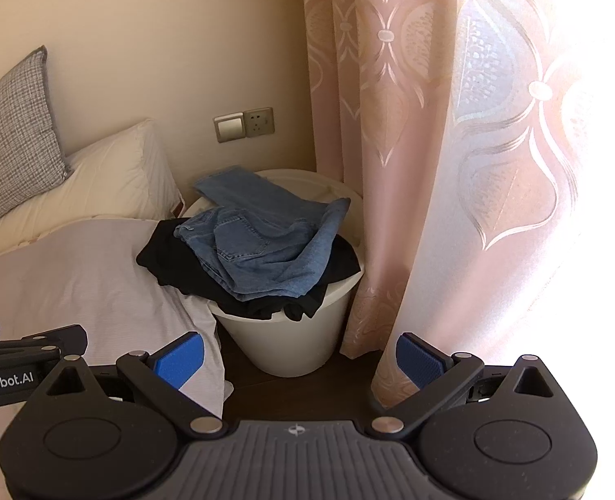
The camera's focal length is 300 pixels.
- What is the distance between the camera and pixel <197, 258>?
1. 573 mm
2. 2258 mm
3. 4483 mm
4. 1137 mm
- 1. 573 mm
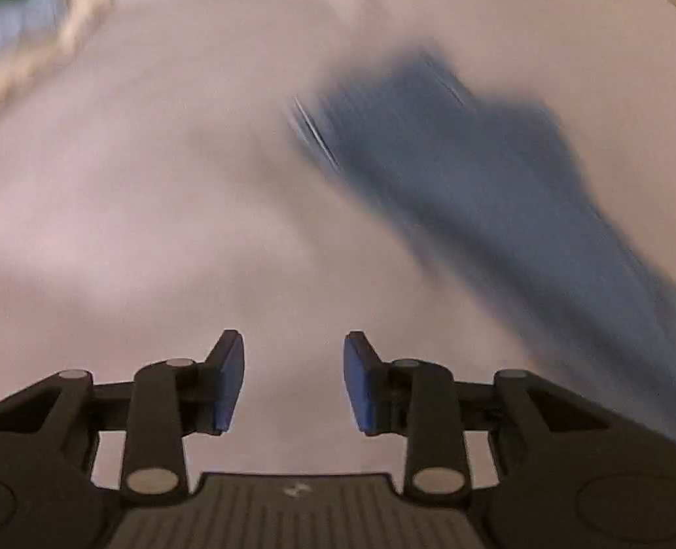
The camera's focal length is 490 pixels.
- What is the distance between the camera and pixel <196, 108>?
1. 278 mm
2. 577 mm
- 1. 278 mm
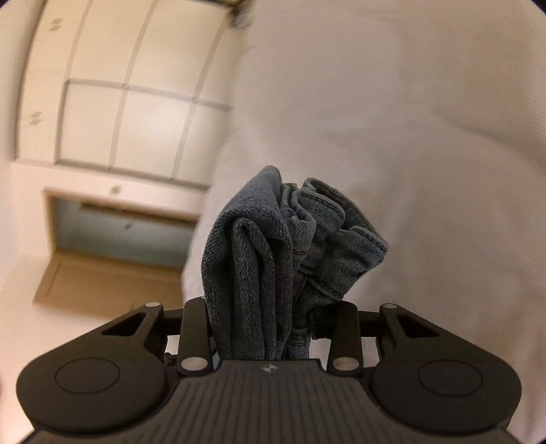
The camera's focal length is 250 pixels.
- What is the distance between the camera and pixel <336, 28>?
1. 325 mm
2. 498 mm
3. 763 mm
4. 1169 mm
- 1. 325 mm
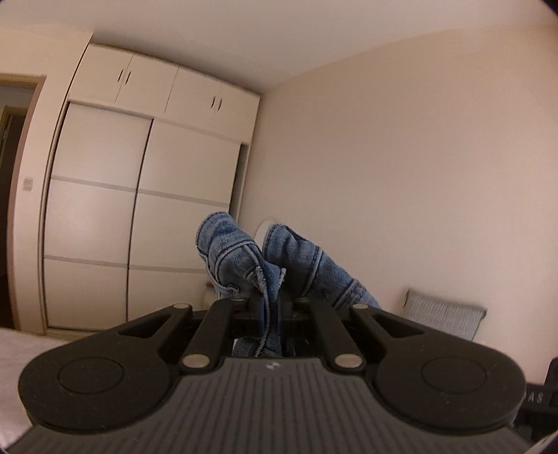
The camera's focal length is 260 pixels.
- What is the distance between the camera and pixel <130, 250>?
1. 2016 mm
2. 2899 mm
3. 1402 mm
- 1. 2016 mm
